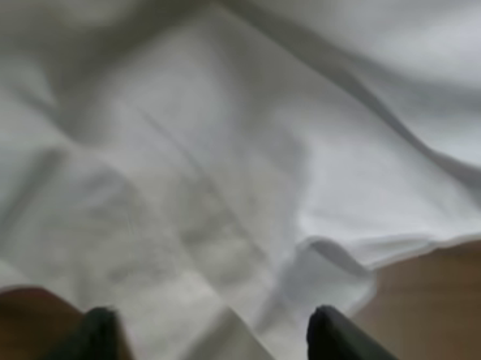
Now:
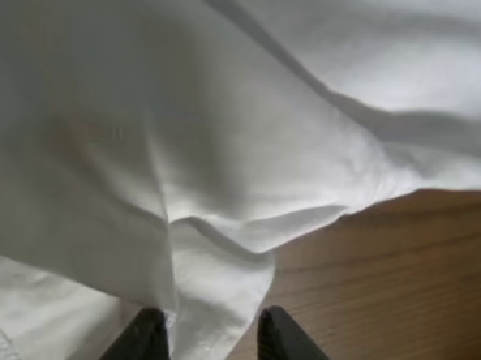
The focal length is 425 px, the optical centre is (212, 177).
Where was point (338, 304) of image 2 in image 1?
[423, 326]
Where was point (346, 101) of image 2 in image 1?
[440, 157]
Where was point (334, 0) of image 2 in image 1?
[435, 84]
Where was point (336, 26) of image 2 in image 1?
[436, 103]
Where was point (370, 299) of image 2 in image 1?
[454, 326]
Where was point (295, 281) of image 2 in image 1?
[387, 299]
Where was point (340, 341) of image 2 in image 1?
out of view
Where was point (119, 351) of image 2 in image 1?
on the gripper
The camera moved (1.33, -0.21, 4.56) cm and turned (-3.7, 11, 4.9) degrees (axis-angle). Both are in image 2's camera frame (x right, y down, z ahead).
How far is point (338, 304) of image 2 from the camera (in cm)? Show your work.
Match in image 1: (423, 326)
Lens distortion: small
Without the rotation = (423, 326) rotated by (3.7, -11, -4.9) degrees = (336, 273)
Disparity in y = 273 - 304 = -31 px
Pixels from centre = 273 - 177 = 96 px
Depth = (focal length · move down - pixels from centre · move ahead) / disparity = (425 · (-0.21) - 96 · 4.56) / (-31) = (-89.25 - 437.76) / (-31) = -527.01 / (-31) = 17.0 cm
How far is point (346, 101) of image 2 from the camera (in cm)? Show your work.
Match in image 1: (440, 157)
Lens distortion: small
Without the rotation = (440, 157) rotated by (3.7, -11, -4.9) degrees = (341, 117)
Disparity in y = 117 - 101 = 16 px
Pixels from centre = 117 - 177 = -60 px
Depth = (focal length · move down - pixels from centre · move ahead) / disparity = (425 · (-0.21) - (-60) · 4.56) / 16 = (-89.25 - (-273.6)) / 16 = 184.35 / 16 = 11.5 cm
